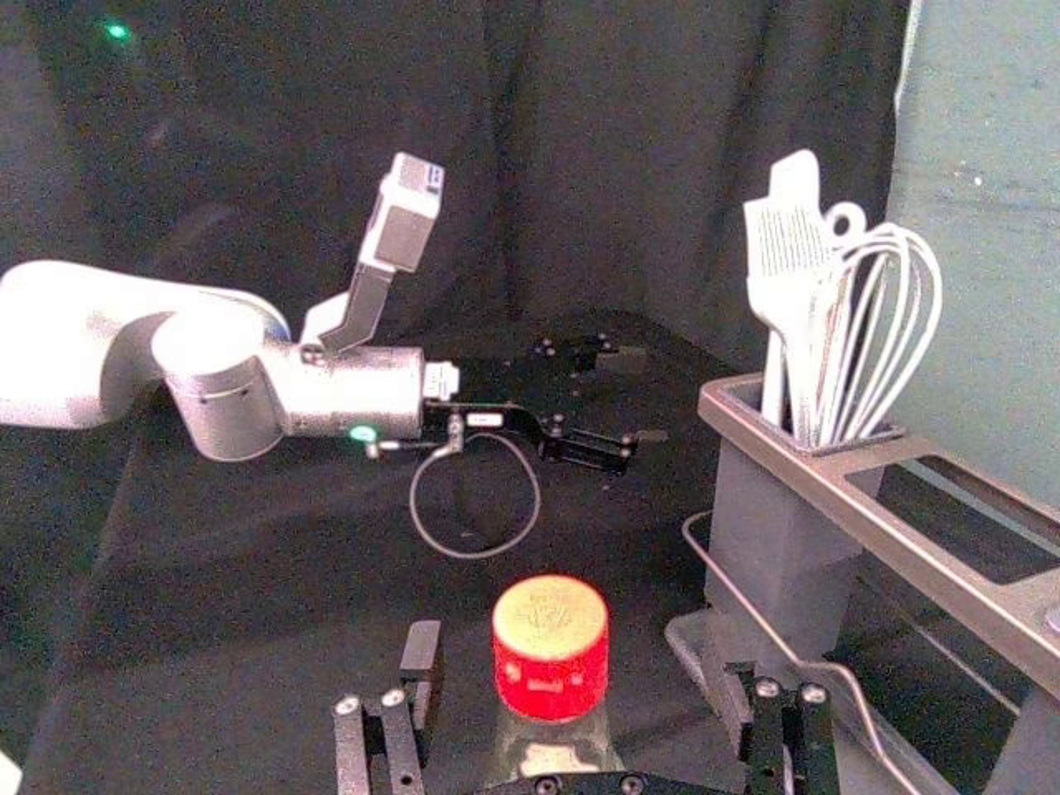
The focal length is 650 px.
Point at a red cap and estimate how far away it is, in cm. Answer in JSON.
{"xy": [550, 620], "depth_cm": 16.1}
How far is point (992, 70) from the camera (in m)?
0.682
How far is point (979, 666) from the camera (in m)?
0.359
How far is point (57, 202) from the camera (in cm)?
66.4
